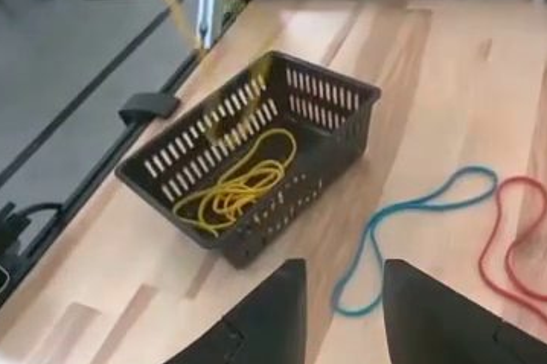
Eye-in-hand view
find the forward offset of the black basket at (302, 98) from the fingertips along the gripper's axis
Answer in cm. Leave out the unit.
28.7

